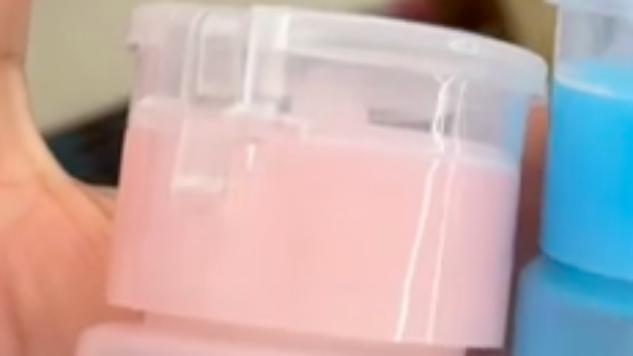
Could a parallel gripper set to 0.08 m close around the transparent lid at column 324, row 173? Yes
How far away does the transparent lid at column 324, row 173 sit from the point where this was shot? About 0.321 m
